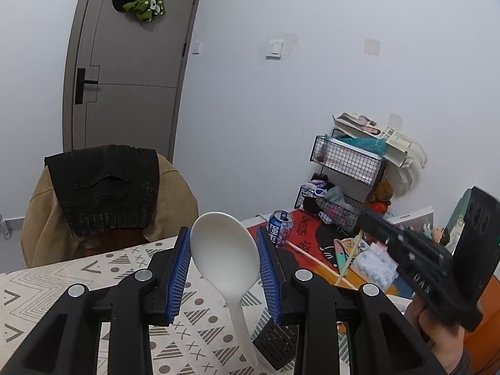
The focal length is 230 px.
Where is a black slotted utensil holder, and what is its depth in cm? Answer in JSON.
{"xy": [276, 344], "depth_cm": 27.2}
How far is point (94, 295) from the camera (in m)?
0.07
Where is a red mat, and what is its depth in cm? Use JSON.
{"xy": [312, 238], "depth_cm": 66.7}
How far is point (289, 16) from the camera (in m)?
0.88
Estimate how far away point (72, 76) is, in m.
1.12
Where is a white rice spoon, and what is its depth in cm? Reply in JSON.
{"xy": [222, 253], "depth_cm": 11.5}
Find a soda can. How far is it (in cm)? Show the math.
Pixel: (280, 227)
Edges: (267, 223), (289, 233)
Apparent size = √((289 - 267)² + (233 - 223)²) = 24 px
Physical size ≈ 5.9 cm
Distance from the camera = focal length × physical size / apparent size = 230 × 5.9 / 24 = 56.5 cm
